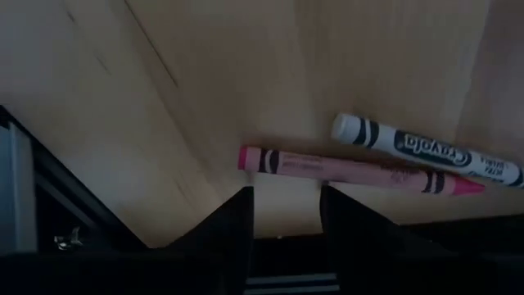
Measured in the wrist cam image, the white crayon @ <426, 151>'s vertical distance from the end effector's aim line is 2.5 cm up.
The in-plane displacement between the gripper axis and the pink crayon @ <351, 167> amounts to 1.9 cm right and 1.8 cm up.
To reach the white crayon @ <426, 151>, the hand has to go right.
